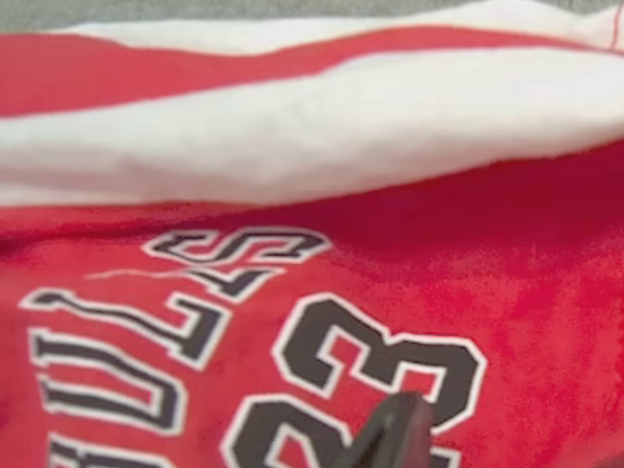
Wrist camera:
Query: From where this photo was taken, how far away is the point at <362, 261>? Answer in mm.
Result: about 130 mm
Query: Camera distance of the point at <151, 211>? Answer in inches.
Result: about 5.2 in
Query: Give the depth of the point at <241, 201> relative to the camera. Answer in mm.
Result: about 125 mm
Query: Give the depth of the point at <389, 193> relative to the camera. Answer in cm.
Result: about 13.2 cm
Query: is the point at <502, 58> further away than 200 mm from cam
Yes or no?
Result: no
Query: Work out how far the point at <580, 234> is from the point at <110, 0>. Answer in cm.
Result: about 14.8 cm
